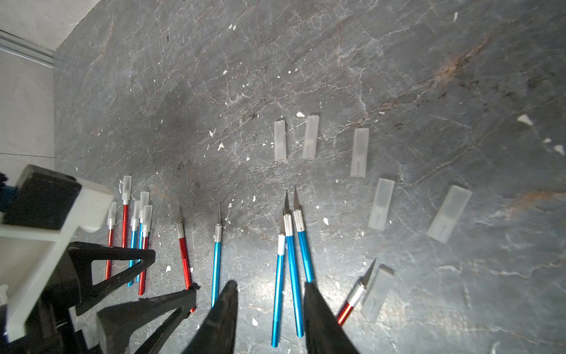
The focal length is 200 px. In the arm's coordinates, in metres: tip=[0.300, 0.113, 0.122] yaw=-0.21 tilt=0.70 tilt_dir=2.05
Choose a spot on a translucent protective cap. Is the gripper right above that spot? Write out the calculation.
Translucent protective cap: pixel (362, 132)
Going straight down, the gripper lands at: (327, 239)
Error right in the image ≈ 0.034 m
Error up in the image ≈ 0.093 m
Image right, in the arm's axes = (cos(yaw), sin(yaw)) = (cos(-0.21), sin(-0.21)) = (0.978, -0.208)
Image up, in the arm's axes = (-sin(yaw), cos(yaw)) = (0.208, 0.978)
Move = error right * image right + error up * image up = 0.034 * (0.978, -0.208) + 0.093 * (0.208, 0.978) = (0.053, 0.084) m
Goal = tip + move = (0.300, 0.113) + (0.053, 0.084) = (0.353, 0.197) m
Length of the move = sqrt(0.053^2 + 0.084^2) = 0.099 m
Lined up (within 0.02 m)? 0.099 >= 0.02, so no
